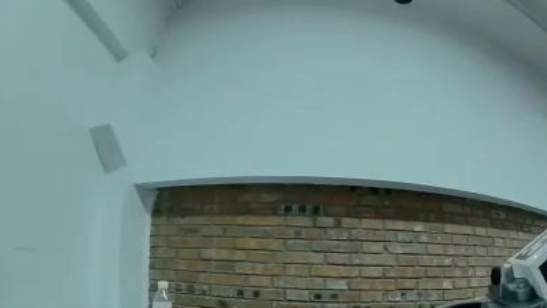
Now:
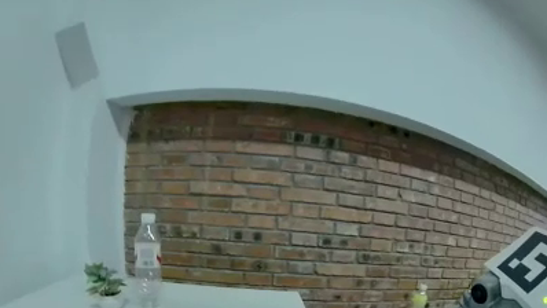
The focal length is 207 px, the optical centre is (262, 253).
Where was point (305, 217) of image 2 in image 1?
[297, 276]
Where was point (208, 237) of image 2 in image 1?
[215, 294]
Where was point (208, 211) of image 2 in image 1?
[215, 272]
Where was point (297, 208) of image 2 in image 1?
[290, 268]
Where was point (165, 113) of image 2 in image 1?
[181, 193]
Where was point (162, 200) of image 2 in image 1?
[179, 263]
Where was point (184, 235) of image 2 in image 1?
[196, 293]
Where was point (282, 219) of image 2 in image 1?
[277, 278]
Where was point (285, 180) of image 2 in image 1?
[278, 246]
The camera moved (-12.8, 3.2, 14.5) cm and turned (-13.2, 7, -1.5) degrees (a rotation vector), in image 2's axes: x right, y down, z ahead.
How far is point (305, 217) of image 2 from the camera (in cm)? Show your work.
Same point in image 1: (297, 276)
Lens distortion: small
Without the rotation = (297, 276) rotated by (13.2, -7, 1.5) degrees = (271, 229)
Disparity in x = 271 - 305 = -34 px
Pixels from centre = 271 - 262 = 9 px
Depth = (focal length · move right - pixels from centre · move ahead) / disparity = (207 · (-12.8) - 9 · 14.5) / (-34) = (-2649.6 - 130.5) / (-34) = -2780.1 / (-34) = 81.8 cm
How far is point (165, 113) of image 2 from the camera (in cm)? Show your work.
Same point in image 1: (181, 193)
Lens distortion: too large to triangulate
Estimated depth ≈ 70.8 cm
